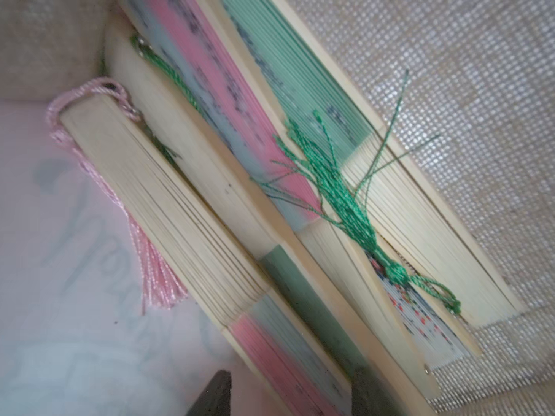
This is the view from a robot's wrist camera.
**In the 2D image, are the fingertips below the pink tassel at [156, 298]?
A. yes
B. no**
A.

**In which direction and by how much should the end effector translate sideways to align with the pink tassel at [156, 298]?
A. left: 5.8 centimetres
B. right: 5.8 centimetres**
A.

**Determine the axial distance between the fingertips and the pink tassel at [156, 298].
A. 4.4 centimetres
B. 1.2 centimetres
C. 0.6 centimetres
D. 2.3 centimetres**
A.

